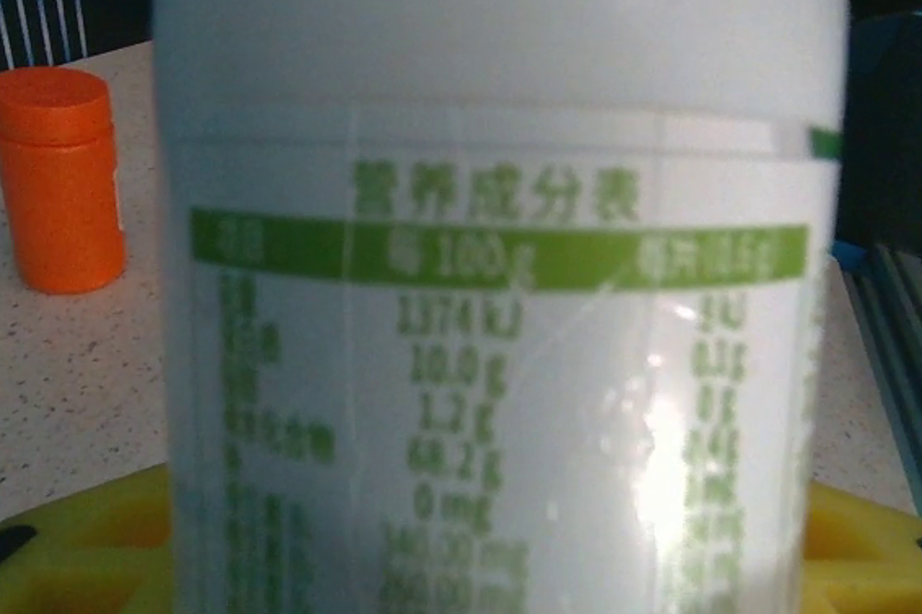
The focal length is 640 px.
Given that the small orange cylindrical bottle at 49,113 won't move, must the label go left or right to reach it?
left
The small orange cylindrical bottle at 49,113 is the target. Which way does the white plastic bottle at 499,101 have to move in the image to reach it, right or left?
left
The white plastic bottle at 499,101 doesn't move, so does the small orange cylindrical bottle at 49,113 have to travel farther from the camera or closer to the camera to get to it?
closer
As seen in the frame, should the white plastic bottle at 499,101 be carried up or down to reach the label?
down
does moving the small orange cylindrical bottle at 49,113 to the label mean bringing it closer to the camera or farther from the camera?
closer
